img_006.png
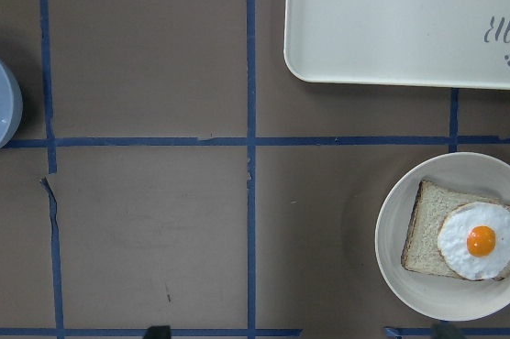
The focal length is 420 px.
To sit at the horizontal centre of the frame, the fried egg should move left.
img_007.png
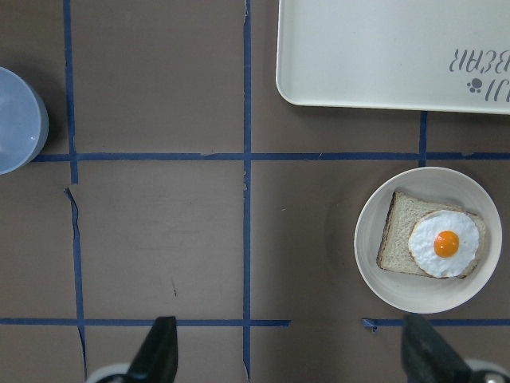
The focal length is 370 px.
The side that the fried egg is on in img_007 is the right.
